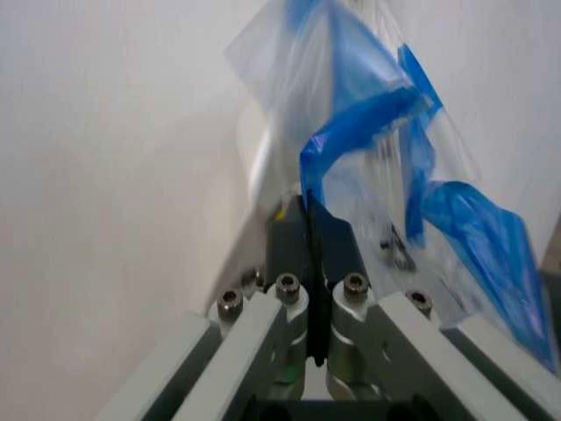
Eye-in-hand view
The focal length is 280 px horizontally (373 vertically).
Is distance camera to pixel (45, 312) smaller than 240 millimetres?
no
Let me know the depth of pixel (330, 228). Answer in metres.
about 0.115 metres
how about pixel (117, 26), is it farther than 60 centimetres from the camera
no
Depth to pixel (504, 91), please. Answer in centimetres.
about 40.7 centimetres
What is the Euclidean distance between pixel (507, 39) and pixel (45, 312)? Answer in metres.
about 0.627 metres
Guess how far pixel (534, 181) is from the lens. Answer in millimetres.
about 480 millimetres
